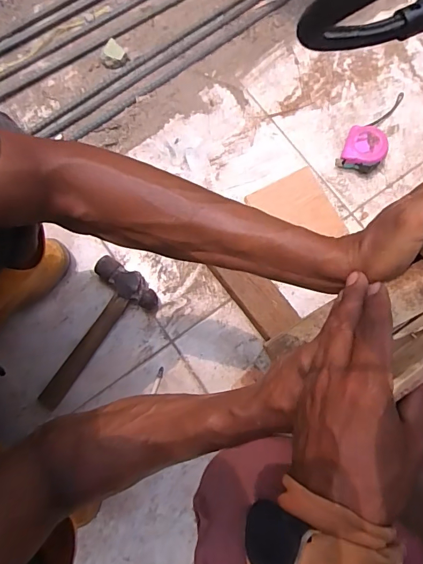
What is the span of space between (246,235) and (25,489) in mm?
271

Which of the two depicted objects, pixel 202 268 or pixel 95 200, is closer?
pixel 95 200

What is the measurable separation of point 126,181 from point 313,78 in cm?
67.3

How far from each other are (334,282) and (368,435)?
12.5 cm

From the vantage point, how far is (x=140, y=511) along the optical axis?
0.639 m

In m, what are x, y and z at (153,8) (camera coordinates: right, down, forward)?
(-0.124, -0.584, 0.879)

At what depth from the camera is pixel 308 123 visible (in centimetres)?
80.9

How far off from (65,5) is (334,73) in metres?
0.586

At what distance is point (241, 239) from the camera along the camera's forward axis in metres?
0.321

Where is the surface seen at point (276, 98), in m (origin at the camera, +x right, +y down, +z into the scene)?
(0.129, -0.366, 0.822)

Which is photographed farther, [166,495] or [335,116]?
[335,116]

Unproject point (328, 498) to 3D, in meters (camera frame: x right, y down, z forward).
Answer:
(0.064, 0.119, 0.225)

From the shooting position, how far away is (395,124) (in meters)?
0.807

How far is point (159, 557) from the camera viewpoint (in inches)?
24.84

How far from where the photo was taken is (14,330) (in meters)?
0.704

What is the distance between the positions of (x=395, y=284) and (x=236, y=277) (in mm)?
386

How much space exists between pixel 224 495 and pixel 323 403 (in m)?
0.143

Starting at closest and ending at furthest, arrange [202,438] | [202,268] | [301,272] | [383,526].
[383,526]
[301,272]
[202,438]
[202,268]

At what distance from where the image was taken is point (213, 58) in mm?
841

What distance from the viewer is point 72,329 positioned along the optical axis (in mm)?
710

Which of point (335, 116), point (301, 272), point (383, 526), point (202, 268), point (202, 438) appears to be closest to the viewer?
point (383, 526)

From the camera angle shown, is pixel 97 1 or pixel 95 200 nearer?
pixel 95 200

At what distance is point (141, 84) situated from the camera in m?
0.822
